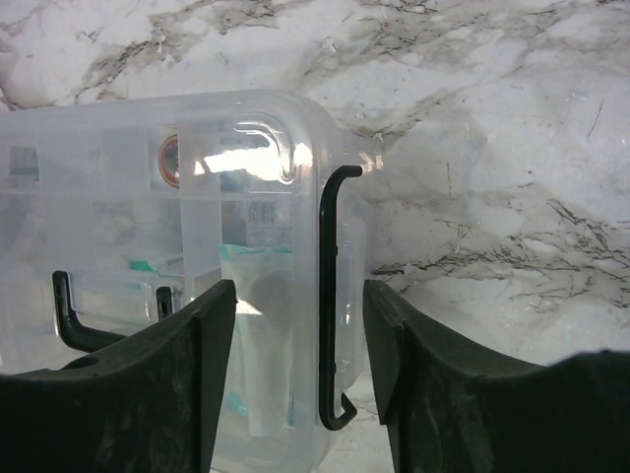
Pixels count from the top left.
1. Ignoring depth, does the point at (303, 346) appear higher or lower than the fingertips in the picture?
lower
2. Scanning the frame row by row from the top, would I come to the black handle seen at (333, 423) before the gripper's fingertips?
no
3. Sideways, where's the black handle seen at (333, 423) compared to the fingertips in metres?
right by 0.013
